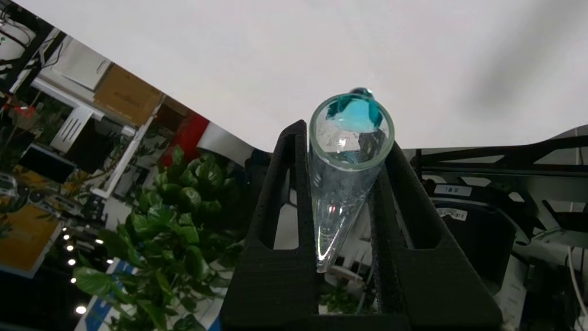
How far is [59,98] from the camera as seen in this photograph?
7.780 feet

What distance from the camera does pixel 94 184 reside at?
2.647m

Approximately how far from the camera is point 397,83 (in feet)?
0.829

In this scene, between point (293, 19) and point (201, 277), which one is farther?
point (201, 277)

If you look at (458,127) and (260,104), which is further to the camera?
(260,104)

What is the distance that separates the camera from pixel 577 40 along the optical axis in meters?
0.160

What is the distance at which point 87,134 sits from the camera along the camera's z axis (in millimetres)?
2608

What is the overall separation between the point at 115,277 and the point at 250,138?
2082mm

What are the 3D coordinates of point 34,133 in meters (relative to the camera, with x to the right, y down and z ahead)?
(-1.662, -0.206, 2.409)

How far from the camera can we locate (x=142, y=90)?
7.383ft

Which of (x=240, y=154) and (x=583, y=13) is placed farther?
(x=240, y=154)

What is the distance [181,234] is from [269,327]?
2.174 m

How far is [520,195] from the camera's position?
33.2 cm

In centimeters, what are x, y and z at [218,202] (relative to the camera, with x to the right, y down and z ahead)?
(-43.5, 21.3, 217.4)

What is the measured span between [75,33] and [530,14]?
461 millimetres

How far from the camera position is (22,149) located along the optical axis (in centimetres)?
237.1
